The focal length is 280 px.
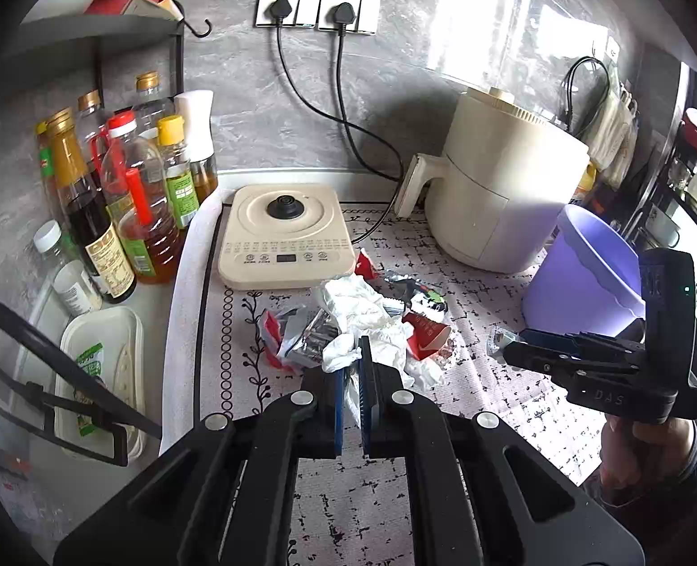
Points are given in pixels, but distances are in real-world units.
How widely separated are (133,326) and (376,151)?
463mm

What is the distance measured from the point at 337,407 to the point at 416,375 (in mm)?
180

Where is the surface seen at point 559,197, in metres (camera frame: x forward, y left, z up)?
(0.295, -0.302, 0.120)

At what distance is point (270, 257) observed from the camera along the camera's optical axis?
327 millimetres

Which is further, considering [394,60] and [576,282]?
[394,60]

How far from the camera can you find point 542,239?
1.162ft

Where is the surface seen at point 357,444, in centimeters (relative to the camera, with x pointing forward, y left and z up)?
(22.1, -0.8, -14.7)

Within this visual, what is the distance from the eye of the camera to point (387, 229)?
0.448 meters

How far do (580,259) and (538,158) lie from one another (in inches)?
5.34

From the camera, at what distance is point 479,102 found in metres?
0.276

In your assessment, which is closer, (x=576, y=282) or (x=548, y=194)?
(x=576, y=282)

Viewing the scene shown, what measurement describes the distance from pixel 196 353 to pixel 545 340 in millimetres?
337

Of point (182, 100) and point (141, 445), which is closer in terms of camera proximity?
point (141, 445)

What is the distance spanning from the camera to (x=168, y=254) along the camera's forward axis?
0.294 meters

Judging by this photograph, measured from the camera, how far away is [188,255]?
0.307m

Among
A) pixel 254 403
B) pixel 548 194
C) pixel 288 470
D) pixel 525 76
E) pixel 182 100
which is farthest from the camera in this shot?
pixel 525 76

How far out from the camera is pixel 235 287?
0.304 metres

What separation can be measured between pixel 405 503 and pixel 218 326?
26.5 cm

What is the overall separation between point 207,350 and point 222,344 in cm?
1.9

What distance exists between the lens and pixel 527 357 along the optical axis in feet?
0.538

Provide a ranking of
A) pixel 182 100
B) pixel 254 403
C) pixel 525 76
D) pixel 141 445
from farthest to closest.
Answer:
pixel 525 76 → pixel 182 100 → pixel 254 403 → pixel 141 445

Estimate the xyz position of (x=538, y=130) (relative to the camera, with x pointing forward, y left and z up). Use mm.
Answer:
(235, -228, 181)

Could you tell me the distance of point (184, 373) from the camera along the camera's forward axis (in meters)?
0.234
